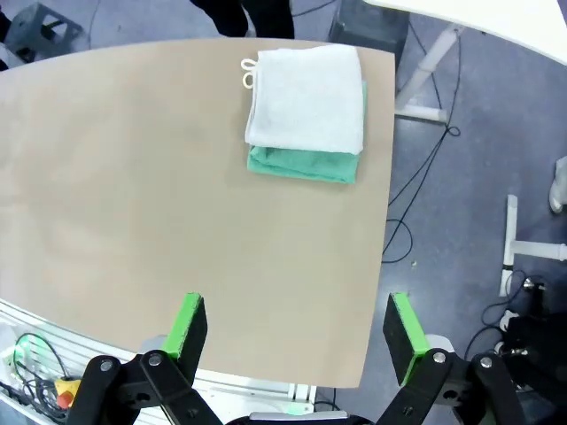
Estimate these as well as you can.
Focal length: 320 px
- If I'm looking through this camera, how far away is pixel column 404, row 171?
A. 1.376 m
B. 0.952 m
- A
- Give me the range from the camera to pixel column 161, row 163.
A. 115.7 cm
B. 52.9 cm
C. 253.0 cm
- B
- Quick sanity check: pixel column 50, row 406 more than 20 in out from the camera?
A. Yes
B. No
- A
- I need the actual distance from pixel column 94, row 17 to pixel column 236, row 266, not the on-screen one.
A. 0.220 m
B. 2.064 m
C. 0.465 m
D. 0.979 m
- B
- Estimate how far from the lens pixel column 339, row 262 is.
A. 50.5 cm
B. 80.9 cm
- A
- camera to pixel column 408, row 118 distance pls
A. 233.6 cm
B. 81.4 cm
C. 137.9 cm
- C
